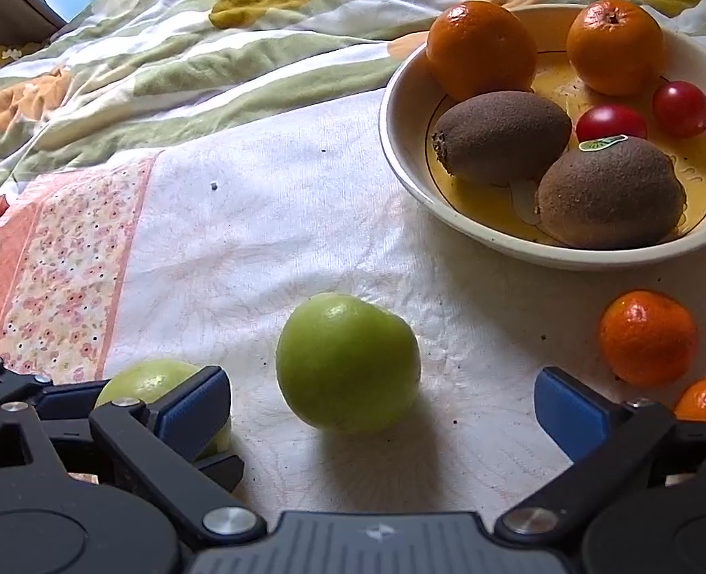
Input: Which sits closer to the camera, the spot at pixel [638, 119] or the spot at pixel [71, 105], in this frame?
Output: The spot at pixel [638, 119]
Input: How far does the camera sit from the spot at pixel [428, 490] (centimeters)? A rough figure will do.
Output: 18 cm
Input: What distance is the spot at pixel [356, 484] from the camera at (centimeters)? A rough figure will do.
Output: 19 cm
